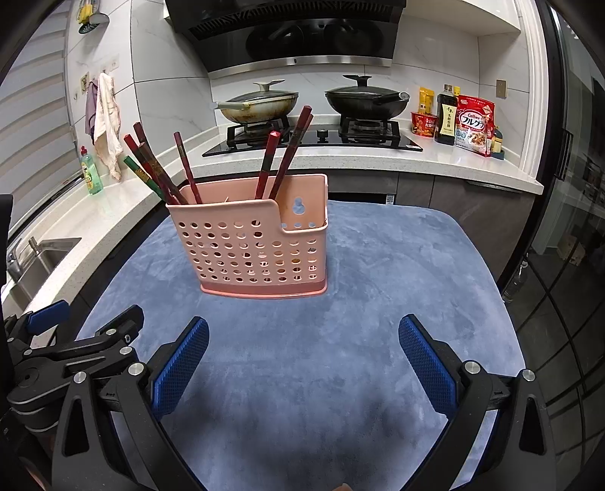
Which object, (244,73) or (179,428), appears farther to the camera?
(244,73)

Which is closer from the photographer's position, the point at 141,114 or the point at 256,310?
the point at 256,310

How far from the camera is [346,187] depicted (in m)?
0.668

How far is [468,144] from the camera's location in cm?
71.4

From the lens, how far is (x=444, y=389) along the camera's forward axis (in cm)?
6.5

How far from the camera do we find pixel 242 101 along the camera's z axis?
668mm

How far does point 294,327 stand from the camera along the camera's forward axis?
273mm

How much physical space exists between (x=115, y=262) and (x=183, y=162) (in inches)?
13.59

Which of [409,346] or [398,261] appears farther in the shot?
[398,261]

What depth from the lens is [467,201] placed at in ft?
2.083

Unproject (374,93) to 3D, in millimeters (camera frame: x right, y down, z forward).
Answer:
(233, -530, 614)

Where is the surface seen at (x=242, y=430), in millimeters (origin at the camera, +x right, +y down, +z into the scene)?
(-60, 174, 177)

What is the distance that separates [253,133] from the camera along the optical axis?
2.727 ft

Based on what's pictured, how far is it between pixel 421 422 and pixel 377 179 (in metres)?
0.619

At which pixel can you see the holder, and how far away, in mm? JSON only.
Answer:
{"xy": [249, 246], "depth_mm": 258}

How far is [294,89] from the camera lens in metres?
0.947

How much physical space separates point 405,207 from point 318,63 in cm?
85.0

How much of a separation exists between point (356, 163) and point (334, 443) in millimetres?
627
